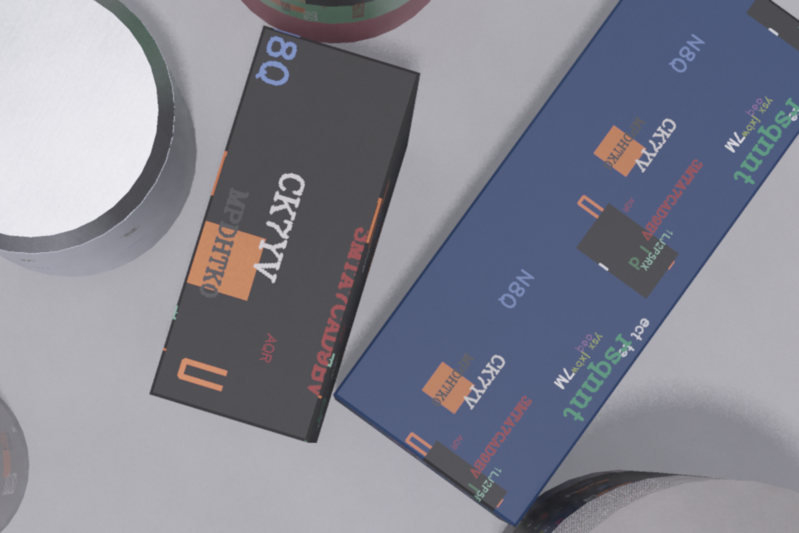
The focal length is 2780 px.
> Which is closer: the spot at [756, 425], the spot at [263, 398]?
The spot at [263, 398]
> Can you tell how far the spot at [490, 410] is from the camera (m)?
0.740m
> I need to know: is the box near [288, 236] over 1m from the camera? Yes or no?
No
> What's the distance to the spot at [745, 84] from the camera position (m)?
0.746m
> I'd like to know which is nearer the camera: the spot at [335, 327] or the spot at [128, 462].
The spot at [335, 327]
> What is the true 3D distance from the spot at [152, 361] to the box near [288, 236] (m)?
0.174m
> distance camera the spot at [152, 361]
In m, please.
0.829m
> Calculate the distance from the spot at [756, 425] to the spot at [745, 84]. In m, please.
0.128m
